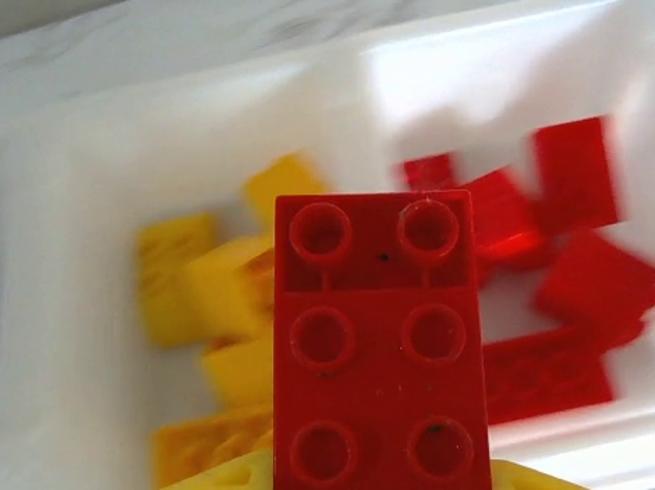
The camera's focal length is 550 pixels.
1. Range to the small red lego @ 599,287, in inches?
8.4 in
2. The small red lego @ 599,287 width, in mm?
39 mm
